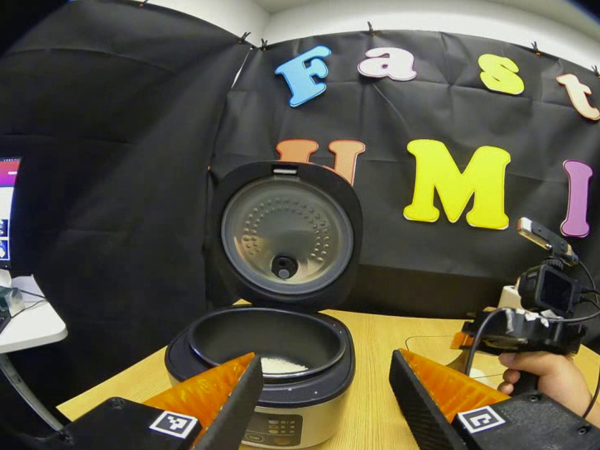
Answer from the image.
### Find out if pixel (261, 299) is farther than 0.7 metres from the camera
no

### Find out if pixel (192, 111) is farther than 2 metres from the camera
no

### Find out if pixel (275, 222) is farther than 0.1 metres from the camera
yes

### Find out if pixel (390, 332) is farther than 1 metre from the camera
no

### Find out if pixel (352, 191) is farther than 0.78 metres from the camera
no

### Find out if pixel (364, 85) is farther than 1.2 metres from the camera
no

